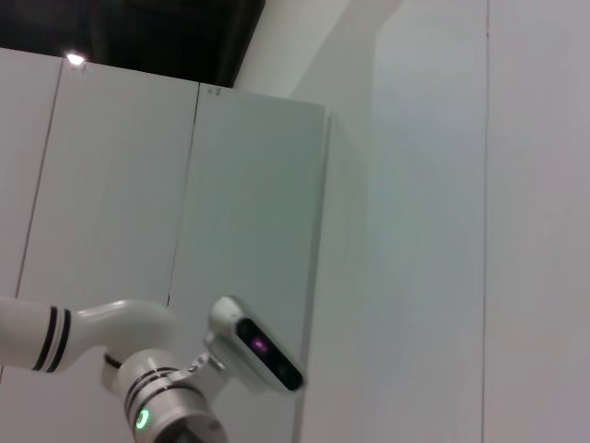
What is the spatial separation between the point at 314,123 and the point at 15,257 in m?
0.86

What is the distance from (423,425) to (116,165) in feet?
3.42

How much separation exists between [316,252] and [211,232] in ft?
0.95

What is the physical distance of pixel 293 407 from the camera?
1.43m

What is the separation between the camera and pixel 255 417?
4.635 ft

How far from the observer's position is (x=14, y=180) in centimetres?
142.9

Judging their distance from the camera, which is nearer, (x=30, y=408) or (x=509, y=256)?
(x=509, y=256)

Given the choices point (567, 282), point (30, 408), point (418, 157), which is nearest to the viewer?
point (567, 282)

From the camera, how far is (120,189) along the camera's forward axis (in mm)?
1475

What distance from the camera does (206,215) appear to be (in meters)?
1.50

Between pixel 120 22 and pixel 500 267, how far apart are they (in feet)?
12.86

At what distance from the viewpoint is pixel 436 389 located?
800mm

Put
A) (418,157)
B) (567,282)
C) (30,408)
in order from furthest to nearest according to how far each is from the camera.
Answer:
1. (30,408)
2. (418,157)
3. (567,282)

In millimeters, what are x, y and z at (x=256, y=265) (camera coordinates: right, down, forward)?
(-121, 112, 1502)

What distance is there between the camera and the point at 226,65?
3402mm

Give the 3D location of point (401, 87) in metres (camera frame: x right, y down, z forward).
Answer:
(0.187, -0.255, 1.045)

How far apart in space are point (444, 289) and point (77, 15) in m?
4.28

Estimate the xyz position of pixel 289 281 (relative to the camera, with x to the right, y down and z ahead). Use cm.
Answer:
(-3.1, 15.8, 150.8)

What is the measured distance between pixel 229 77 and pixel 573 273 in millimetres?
3140

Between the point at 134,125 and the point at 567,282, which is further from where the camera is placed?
the point at 134,125

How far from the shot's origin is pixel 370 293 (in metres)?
1.07

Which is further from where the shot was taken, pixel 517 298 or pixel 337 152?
pixel 337 152

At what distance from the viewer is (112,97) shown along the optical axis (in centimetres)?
152.0
